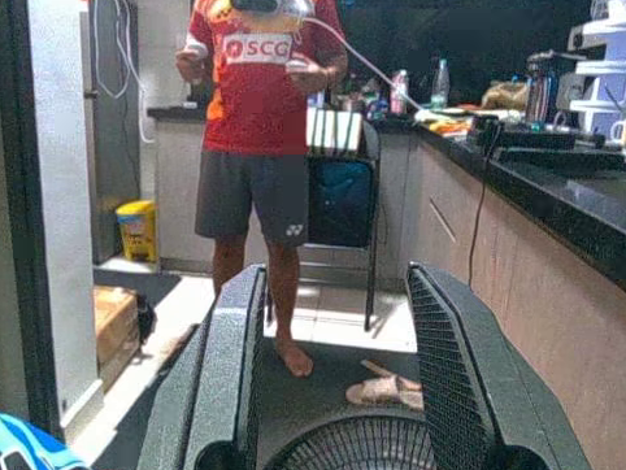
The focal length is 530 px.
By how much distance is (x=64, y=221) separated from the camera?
4.024 ft

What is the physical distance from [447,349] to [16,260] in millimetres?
1199

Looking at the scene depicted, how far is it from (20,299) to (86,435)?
47.2cm

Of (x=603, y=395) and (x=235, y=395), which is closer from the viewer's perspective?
(x=235, y=395)

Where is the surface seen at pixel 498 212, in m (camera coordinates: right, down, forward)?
(0.342, -0.044, 1.007)

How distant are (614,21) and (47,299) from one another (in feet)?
4.943

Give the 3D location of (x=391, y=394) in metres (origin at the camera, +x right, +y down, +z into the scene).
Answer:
(0.232, 0.475, 1.630)

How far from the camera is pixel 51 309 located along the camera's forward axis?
1.210 meters

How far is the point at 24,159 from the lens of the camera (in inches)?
42.01

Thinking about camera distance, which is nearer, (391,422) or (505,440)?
(505,440)

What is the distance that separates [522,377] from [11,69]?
3.858ft

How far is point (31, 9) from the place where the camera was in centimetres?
104.0

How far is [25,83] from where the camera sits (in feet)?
3.395

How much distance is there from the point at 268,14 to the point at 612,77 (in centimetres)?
91.3

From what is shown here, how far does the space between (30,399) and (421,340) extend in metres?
1.326

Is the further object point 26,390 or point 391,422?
point 26,390

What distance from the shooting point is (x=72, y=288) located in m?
1.293

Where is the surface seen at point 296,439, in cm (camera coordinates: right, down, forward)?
(-1.9, 22.3, 59.1)

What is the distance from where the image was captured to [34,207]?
1098 mm

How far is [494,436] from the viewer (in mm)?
72

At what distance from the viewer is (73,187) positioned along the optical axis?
125.3cm

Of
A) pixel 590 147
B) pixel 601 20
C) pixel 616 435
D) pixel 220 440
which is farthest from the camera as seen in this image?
pixel 601 20

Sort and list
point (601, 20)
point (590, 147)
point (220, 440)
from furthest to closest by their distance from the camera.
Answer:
point (601, 20) → point (590, 147) → point (220, 440)
